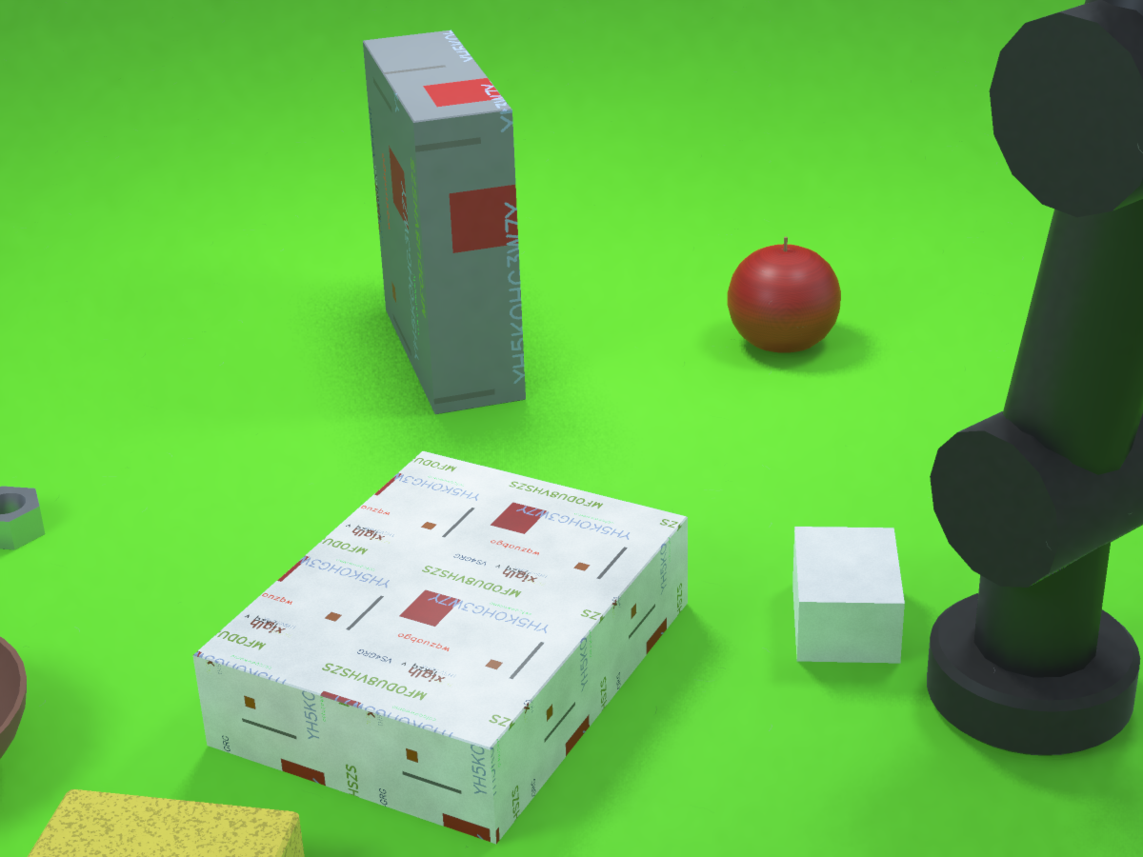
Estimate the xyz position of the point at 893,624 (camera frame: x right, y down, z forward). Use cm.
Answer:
(17.2, 10.4, 101.5)

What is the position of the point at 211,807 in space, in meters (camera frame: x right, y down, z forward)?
(-0.167, 0.176, 0.886)

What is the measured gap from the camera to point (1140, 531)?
1132 mm

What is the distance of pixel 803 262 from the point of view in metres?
1.31

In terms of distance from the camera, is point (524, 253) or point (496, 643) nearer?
point (496, 643)

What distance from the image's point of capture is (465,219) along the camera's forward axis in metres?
1.22

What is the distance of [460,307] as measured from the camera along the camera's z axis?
1.25 meters

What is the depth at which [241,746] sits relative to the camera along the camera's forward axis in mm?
969

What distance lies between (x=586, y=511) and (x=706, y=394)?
258 millimetres

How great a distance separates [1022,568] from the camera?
0.91 metres

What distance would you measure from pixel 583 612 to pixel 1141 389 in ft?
0.97

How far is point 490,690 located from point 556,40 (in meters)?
1.16

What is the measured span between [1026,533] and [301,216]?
837 mm

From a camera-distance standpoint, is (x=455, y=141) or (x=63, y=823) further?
(x=455, y=141)

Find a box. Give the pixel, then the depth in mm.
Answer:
(447, 218), 1212 mm

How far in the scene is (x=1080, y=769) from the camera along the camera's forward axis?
3.109ft

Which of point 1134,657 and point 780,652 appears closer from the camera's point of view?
point 1134,657

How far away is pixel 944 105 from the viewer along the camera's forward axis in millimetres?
1757
